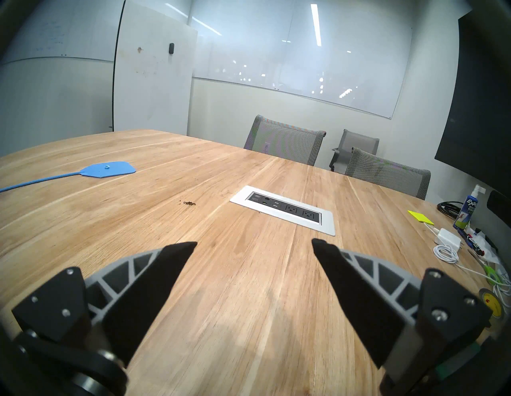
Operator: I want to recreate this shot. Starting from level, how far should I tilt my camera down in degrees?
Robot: 25 deg
